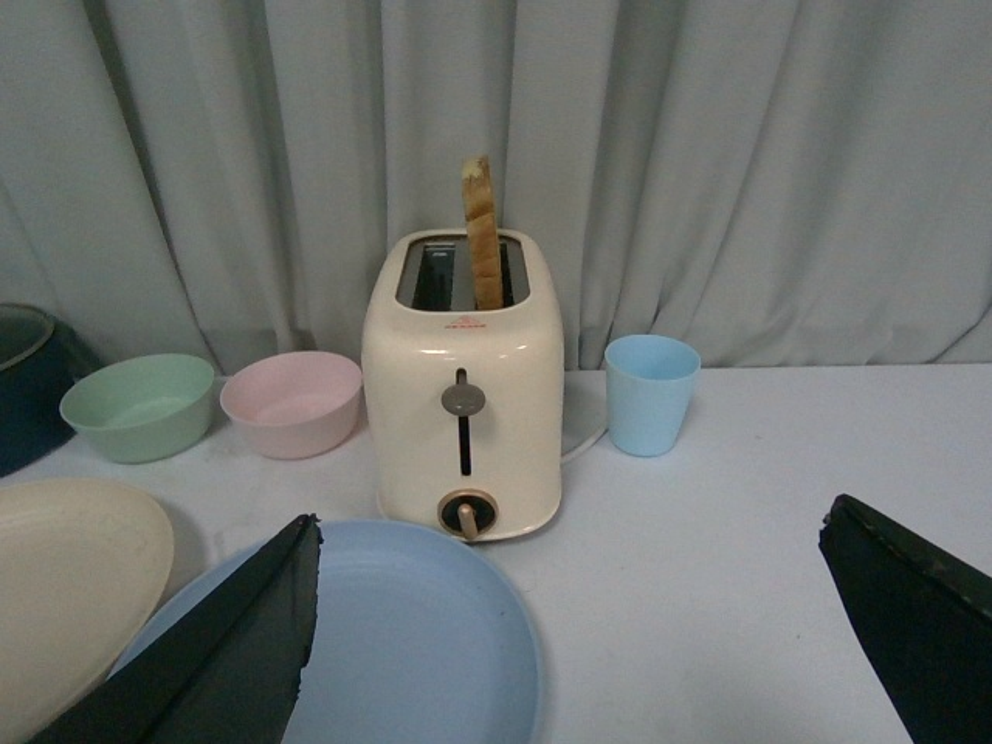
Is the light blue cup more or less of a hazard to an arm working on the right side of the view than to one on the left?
more

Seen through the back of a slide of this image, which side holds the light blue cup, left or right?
left

